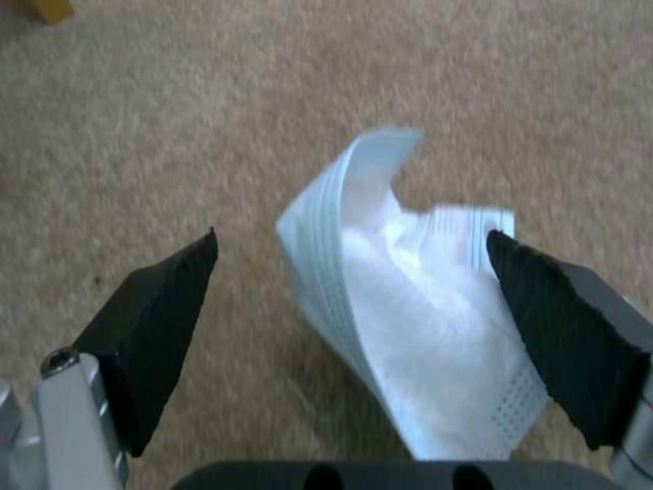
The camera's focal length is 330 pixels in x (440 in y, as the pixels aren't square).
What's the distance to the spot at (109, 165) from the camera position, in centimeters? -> Roughly 20.3 cm from the viewpoint.
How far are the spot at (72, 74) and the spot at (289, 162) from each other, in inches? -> Approximately 8.5 in.
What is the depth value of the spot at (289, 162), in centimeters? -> Close to 18.6 cm.
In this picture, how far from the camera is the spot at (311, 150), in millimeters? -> Around 189 mm.
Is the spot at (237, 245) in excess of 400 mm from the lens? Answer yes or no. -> No
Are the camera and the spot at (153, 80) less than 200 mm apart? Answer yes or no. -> No
